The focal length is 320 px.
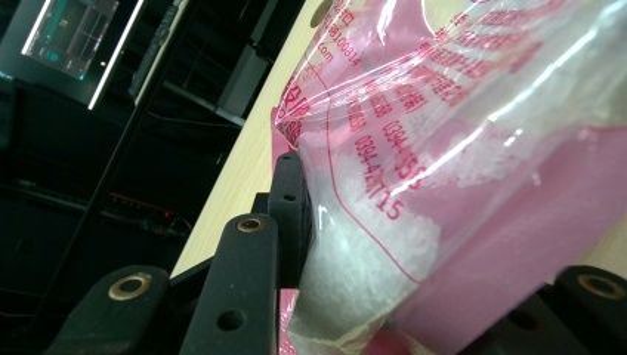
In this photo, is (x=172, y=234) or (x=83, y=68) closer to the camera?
(x=83, y=68)

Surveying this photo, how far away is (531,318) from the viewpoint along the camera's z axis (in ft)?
0.178

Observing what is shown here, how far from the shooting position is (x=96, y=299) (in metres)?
0.058

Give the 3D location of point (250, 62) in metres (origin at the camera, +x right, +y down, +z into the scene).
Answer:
(-0.320, -0.586, 1.632)

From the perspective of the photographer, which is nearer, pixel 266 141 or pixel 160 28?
pixel 266 141

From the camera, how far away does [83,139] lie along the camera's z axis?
150.5cm

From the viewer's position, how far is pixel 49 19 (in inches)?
49.49

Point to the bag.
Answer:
(459,133)

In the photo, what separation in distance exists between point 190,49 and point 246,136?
1306 millimetres

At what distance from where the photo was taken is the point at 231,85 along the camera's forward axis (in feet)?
5.438

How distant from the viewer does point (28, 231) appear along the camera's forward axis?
1363 mm

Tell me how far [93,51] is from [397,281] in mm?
1683

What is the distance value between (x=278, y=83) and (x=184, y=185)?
1568mm

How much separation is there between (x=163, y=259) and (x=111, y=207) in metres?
0.601

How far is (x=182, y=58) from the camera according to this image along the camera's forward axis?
5.135ft

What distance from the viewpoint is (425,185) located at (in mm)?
61

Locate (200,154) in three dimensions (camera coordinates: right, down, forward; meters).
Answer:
(-0.693, -0.143, 1.964)

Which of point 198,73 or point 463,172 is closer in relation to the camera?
point 463,172
